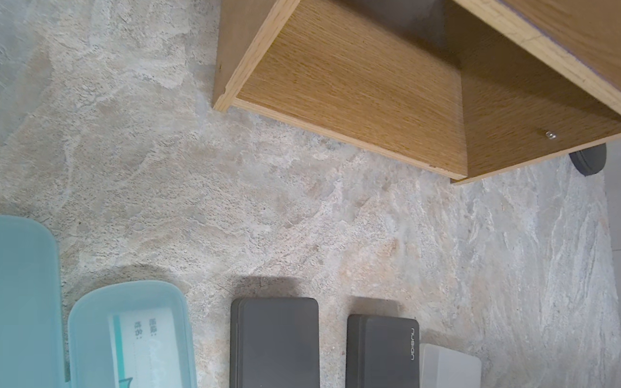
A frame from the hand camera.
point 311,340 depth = 0.246m
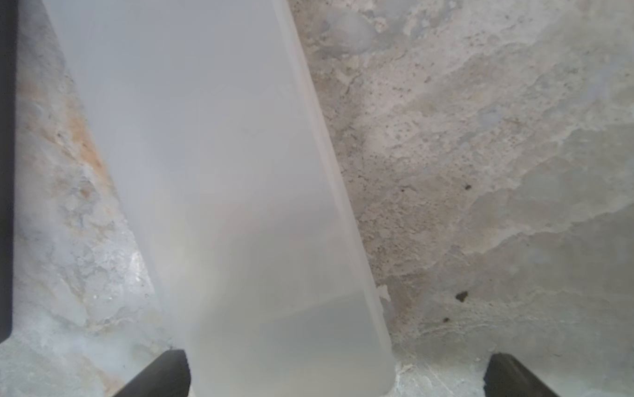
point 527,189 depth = 0.118m
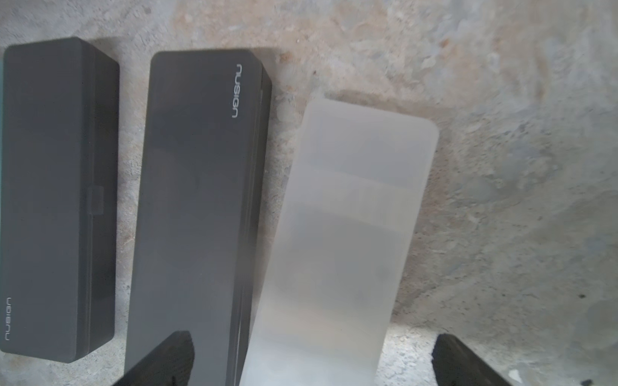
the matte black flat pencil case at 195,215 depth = 0.150m
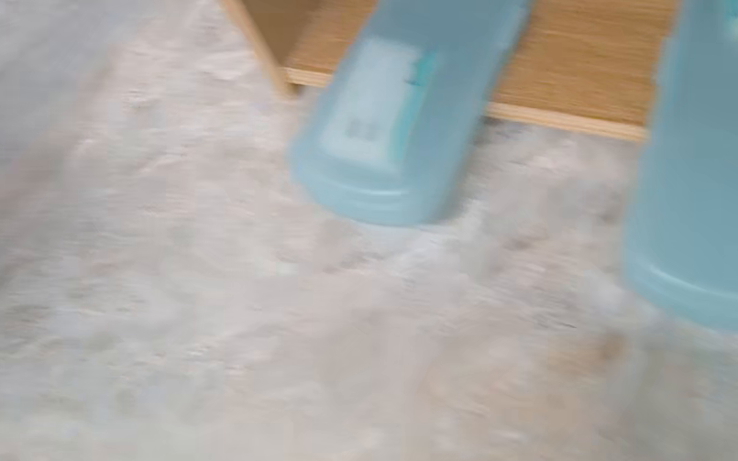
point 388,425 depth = 0.271m
